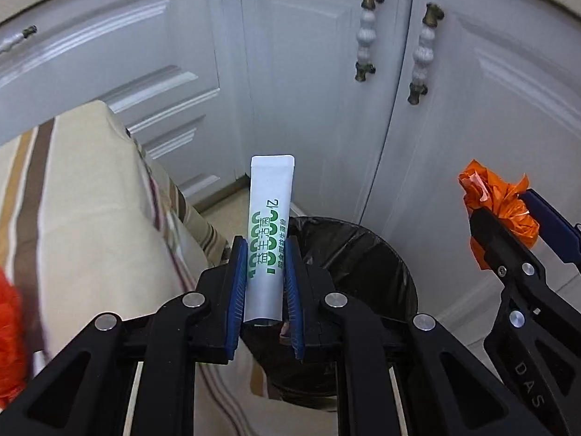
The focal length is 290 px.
What does the white tube at (271, 173) measure across in millimeters? Answer: 16
For the log: distance between the red plastic bag at (486, 190) and the white tube at (271, 173) in millimeters? Answer: 116
If I'm looking through this camera, how far away is the red plastic bag at (486, 190) in millimeters? Answer: 118
